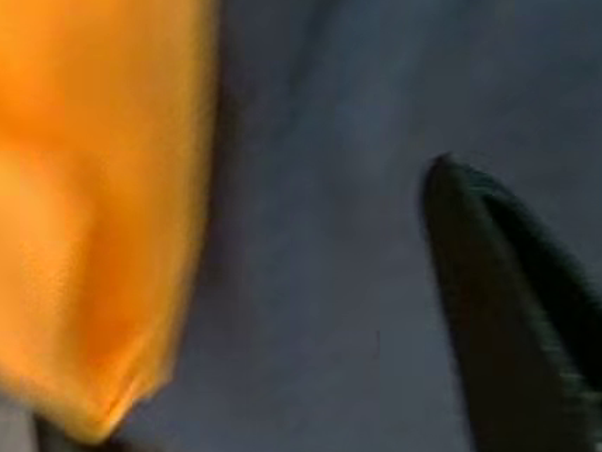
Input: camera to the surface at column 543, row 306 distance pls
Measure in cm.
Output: 10.4 cm
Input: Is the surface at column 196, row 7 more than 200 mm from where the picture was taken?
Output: no
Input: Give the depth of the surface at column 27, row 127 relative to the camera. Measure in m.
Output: 0.162 m
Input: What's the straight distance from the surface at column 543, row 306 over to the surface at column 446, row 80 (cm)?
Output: 5.9 cm
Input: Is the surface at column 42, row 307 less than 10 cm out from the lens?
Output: no
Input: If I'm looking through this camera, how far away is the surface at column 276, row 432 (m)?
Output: 0.194 m
